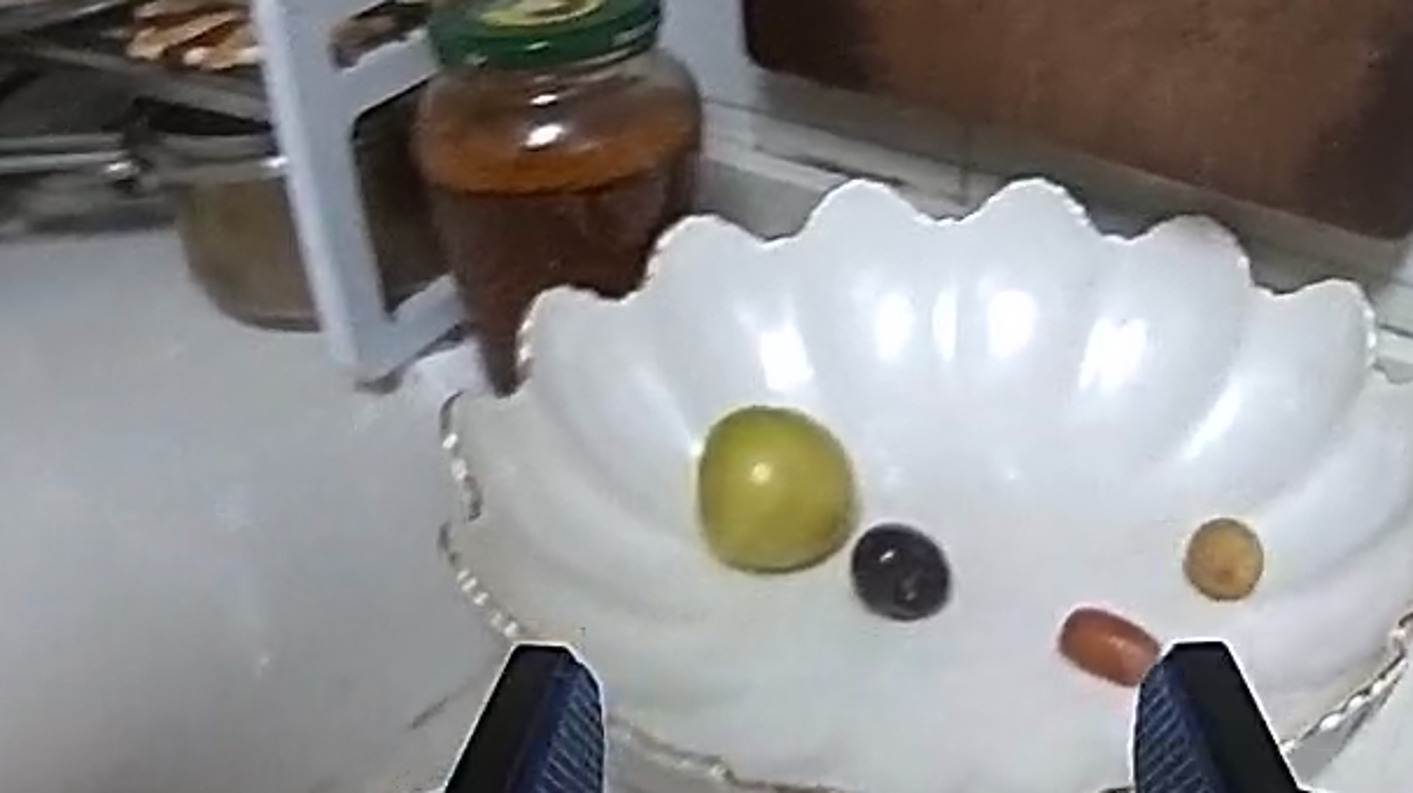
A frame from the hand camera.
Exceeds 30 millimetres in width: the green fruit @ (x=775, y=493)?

Yes.

